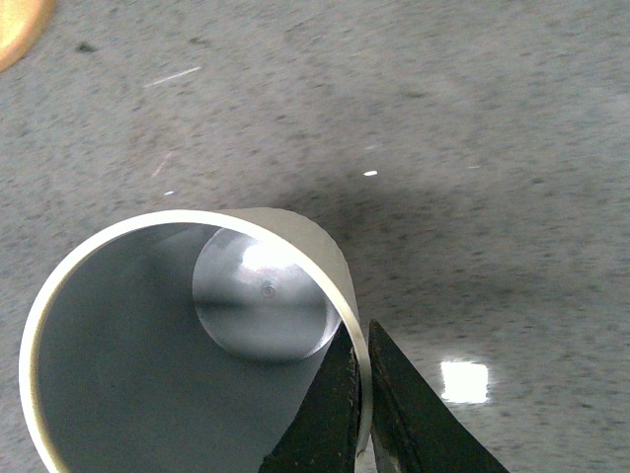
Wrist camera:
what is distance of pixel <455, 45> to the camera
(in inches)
8 in
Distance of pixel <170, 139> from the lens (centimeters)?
24 cm
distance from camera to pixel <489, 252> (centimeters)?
20 cm
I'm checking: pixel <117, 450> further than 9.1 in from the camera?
no
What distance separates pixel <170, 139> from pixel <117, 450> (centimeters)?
18 cm
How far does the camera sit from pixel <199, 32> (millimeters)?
239 mm
